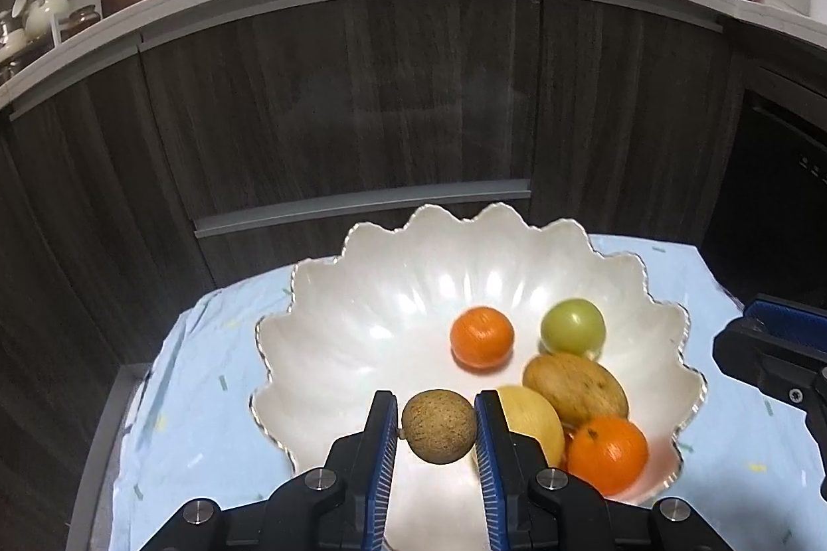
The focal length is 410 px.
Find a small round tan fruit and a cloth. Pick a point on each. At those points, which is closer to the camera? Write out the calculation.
Small round tan fruit: at (438, 427), depth ≈ 10.6 cm
Cloth: at (188, 433), depth ≈ 25.4 cm
Compare the depths: 10.6 < 25.4
Closer: small round tan fruit
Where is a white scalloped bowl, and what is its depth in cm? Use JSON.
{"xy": [334, 313], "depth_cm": 30.2}
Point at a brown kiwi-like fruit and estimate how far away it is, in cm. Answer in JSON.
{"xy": [574, 388], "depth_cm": 24.0}
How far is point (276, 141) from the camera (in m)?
0.544
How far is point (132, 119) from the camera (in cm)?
46.0
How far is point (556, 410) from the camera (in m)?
0.239
